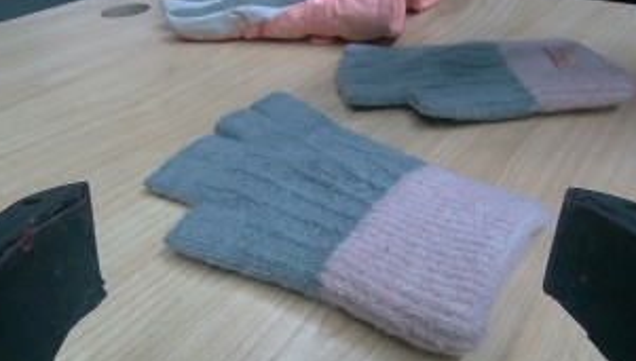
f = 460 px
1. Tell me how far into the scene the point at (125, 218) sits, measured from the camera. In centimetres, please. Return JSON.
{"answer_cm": 20}
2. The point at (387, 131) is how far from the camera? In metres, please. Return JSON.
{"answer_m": 0.25}
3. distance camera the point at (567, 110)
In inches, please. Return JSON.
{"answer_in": 11}
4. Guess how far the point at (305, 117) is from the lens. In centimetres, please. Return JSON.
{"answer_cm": 24}
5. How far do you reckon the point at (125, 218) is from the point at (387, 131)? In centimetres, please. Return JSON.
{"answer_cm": 14}
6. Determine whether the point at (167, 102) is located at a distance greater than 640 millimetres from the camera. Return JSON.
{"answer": false}
